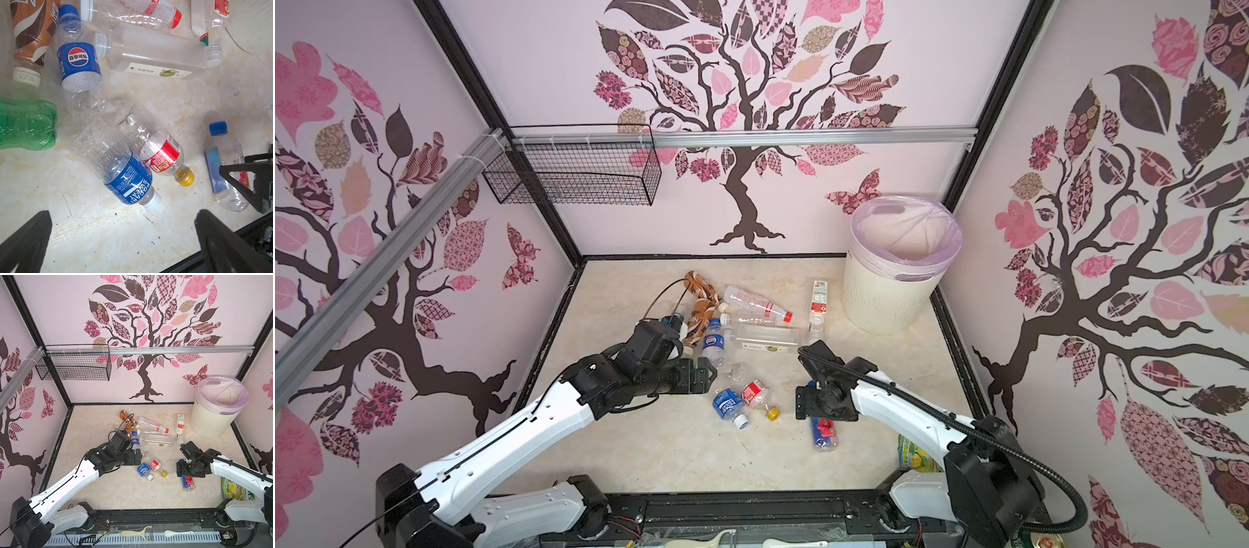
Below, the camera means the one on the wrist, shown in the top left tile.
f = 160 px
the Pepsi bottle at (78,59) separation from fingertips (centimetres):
18.8
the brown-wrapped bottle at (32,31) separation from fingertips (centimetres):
23.4
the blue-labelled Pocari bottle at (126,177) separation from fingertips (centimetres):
11.4
